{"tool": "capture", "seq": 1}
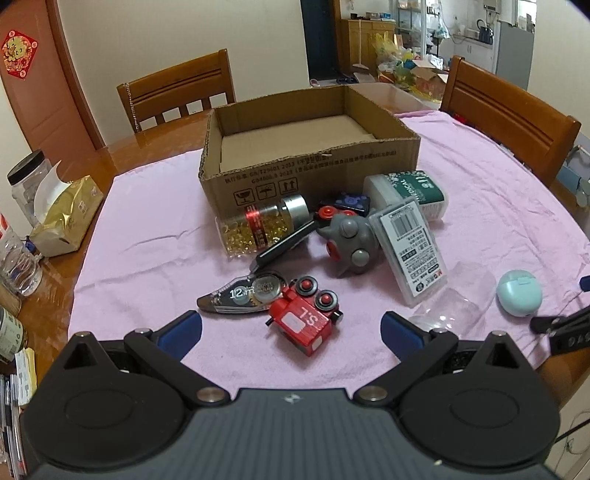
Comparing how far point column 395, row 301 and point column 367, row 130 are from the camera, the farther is point column 367, row 130.
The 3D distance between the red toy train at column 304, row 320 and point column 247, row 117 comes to 38.4 cm.
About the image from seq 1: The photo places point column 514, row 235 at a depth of 26.0 cm.
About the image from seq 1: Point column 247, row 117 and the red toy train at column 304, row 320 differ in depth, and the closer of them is the red toy train at column 304, row 320.
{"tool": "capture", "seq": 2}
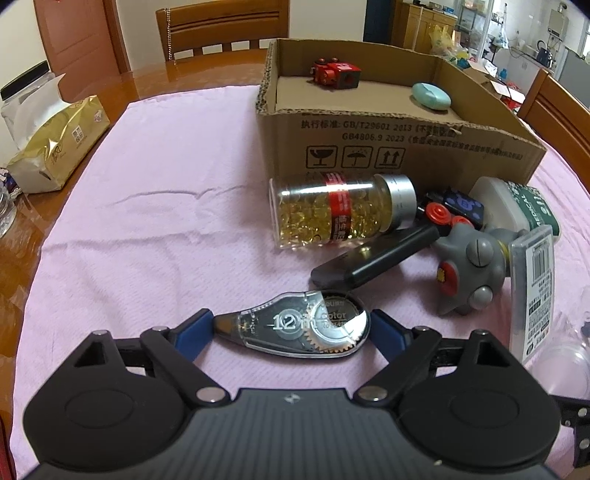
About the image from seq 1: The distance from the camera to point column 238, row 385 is 19.7 cm.
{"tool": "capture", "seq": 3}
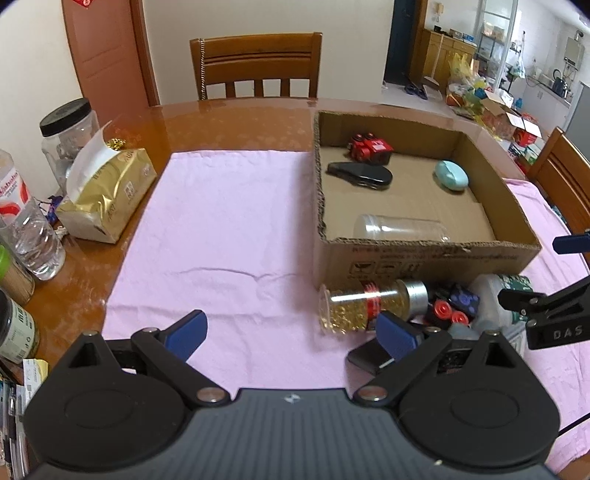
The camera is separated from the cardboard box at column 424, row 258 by 21.5 cm.
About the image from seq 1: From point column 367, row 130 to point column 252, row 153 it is 19.0 cm.
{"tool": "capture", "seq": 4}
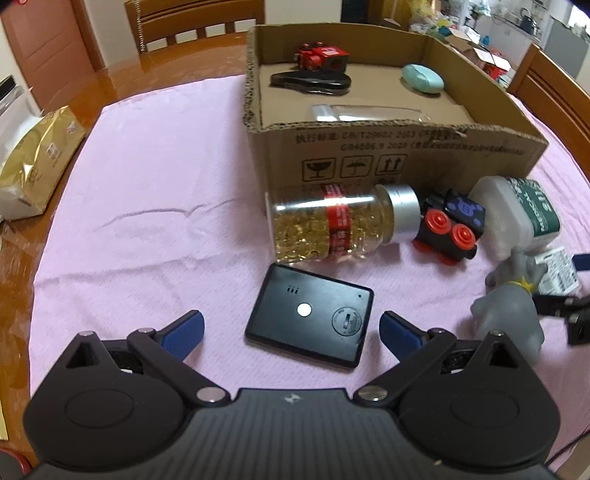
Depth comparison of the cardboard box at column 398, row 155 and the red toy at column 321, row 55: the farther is the red toy.
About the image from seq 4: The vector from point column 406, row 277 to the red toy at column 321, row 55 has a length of 25.9 cm.
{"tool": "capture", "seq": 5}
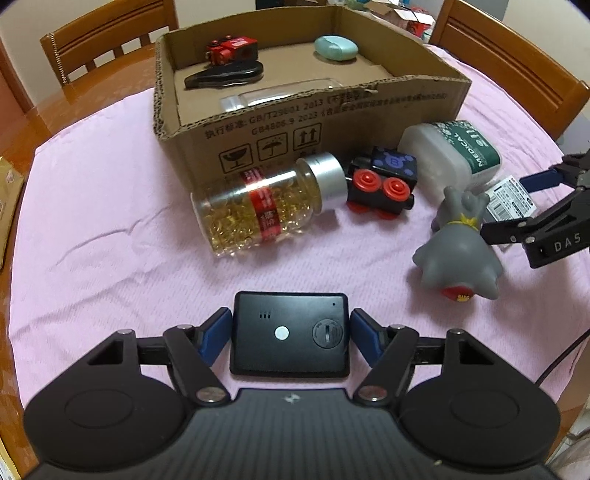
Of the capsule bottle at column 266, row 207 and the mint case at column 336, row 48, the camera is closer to the capsule bottle.
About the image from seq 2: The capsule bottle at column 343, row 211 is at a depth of 15.3 cm.
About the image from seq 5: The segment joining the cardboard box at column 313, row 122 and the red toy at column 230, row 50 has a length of 19.5 cm.
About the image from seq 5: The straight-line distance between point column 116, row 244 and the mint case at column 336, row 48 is 31.1 cm.
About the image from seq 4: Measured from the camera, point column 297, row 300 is 15.7 cm away.
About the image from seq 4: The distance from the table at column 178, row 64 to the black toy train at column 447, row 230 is 45.0 cm.
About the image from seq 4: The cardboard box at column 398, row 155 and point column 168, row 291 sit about 17.0 cm from each other.
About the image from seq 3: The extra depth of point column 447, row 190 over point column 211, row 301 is 9.2 cm.
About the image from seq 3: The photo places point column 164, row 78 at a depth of 168.0 cm.
